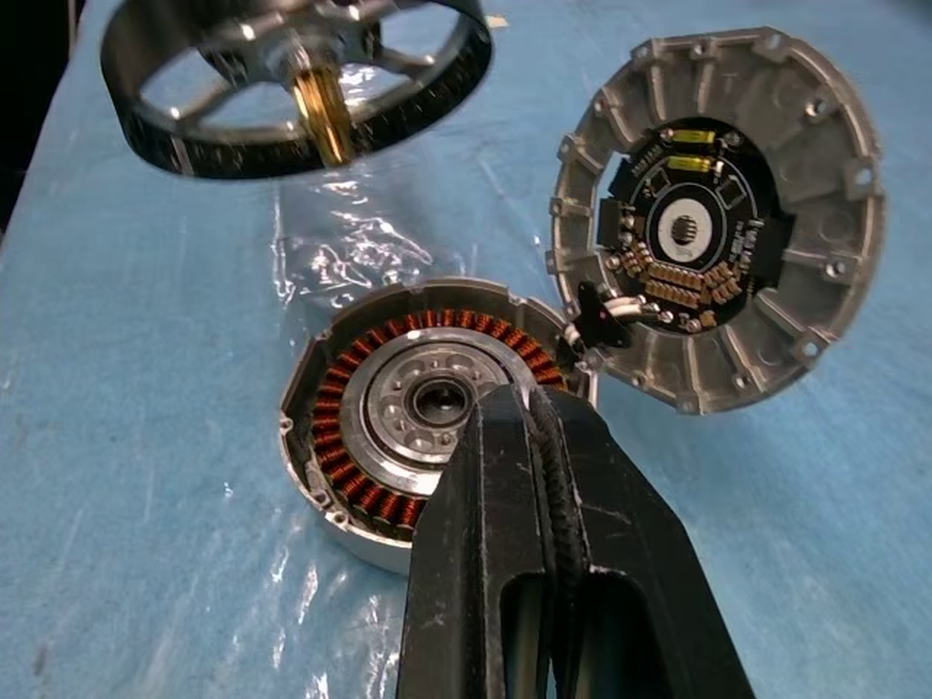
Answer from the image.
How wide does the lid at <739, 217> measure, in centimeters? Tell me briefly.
roughly 8.6 cm
